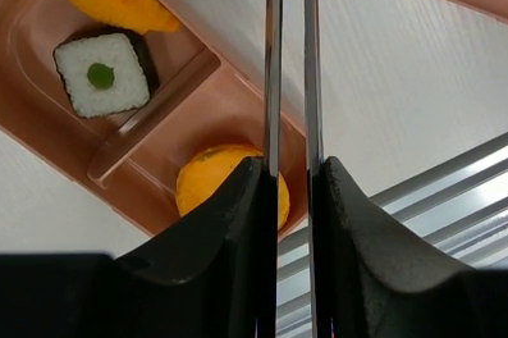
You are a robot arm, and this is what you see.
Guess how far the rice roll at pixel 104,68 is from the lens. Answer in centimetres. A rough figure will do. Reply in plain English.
Its depth is about 25cm.
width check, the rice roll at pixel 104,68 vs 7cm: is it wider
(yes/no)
No.
